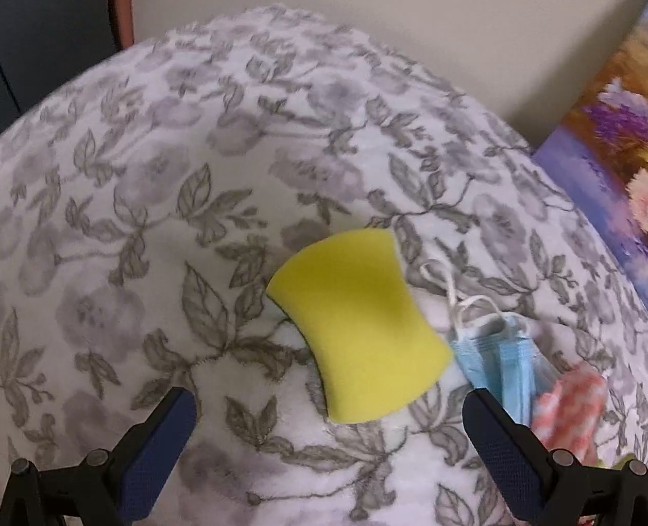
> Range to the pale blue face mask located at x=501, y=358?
The pale blue face mask located at x=501, y=358 appears at a camera distance of 6.7 in.
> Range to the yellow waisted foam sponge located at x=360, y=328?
The yellow waisted foam sponge located at x=360, y=328 appears at a camera distance of 6.2 in.
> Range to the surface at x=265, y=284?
The surface at x=265, y=284 appears at a camera distance of 7.7 in.
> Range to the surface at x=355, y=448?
The surface at x=355, y=448 appears at a camera distance of 6.3 in.
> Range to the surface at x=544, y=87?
The surface at x=544, y=87 appears at a camera distance of 11.8 in.
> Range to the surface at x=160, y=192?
The surface at x=160, y=192 appears at a camera distance of 8.4 in.
